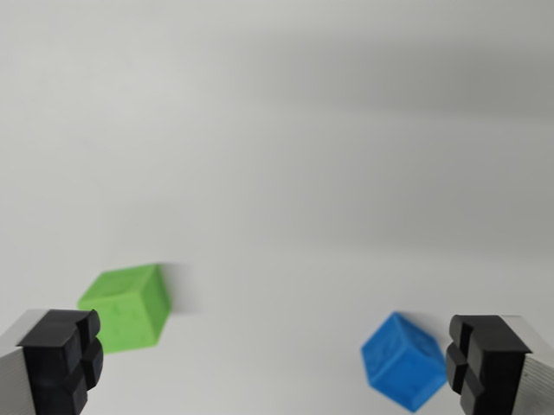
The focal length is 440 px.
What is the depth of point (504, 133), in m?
0.38
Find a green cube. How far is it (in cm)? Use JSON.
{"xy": [128, 305], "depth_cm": 37.4}
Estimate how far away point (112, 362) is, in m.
0.46
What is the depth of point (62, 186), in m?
0.40
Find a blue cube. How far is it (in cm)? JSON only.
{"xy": [404, 361], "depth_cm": 39.5}
